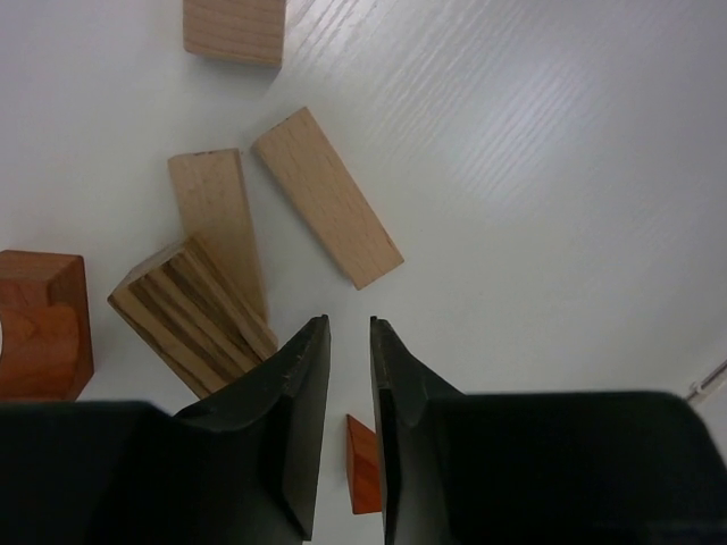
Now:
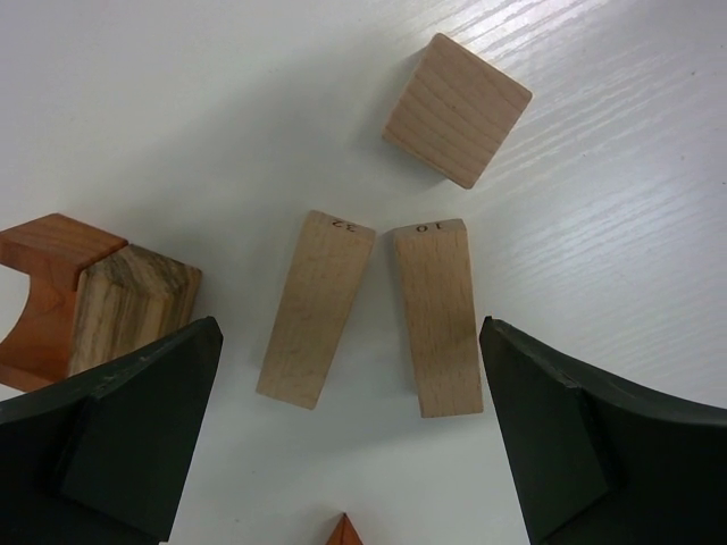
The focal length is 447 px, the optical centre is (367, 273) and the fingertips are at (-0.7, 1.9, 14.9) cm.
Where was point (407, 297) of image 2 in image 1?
[289, 188]
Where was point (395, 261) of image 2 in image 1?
[265, 163]
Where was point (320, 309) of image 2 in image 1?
[223, 232]
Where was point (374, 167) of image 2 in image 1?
[208, 93]
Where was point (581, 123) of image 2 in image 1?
out of view
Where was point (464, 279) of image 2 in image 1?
[326, 151]
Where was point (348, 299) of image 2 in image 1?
[240, 211]
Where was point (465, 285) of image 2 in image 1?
[329, 155]
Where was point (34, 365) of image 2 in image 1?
[31, 390]
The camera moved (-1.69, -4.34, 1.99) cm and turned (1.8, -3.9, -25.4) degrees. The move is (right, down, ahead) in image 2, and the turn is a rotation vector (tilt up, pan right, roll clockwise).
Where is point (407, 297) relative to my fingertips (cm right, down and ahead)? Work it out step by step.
In image 1: (289, 188)
Lens distortion: small
Corrected for the turn = (289, 188) rotated by (-1.8, 3.9, 25.4) degrees = (360, 184)
Parallax in y = 184 - 297 = -113 px
Pixels from centre = 184 - 273 = -89 px
Depth = (focal length * move down - pixels from centre * move ahead) / parallax = (447 * (-4.34) - (-89) * 1.99) / (-113) = (-1939.98 - (-177.11)) / (-113) = -1762.87 / (-113) = 15.6 cm
Right of the camera = (x - centre x) * depth / focal length = (407 - 367) * 15.6 / 447 = 1.4 cm
Down from the camera = (y - centre y) * depth / focal length = (297 - 273) * 15.6 / 447 = 0.8 cm
Offset = (right, down, depth) - fingertips = (1.4, 0.8, 15.6) - (-0.7, 1.9, 14.9) = (2.1, -1.1, 0.7) cm
Between the fingers? maybe
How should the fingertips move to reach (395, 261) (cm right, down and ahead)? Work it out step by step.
In image 1: (265, 163)
Lens distortion: small
Corrected for the turn = (265, 163) rotated by (-1.8, 3.9, 25.4) degrees = (349, 152)
Parallax in y = 152 - 261 = -109 px
Pixels from centre = 152 - 273 = -121 px
Depth = (focal length * move down - pixels from centre * move ahead) / parallax = (447 * (-4.34) - (-121) * 1.99) / (-109) = (-1939.98 - (-240.79)) / (-109) = -1699.19 / (-109) = 15.6 cm
Right of the camera = (x - centre x) * depth / focal length = (395 - 367) * 15.6 / 447 = 1.0 cm
Down from the camera = (y - centre y) * depth / focal length = (261 - 273) * 15.6 / 447 = -0.4 cm
Offset = (right, down, depth) - fingertips = (1.0, -0.4, 15.6) - (-0.7, 1.9, 14.9) = (1.7, -2.3, 0.7) cm
Between the fingers? no
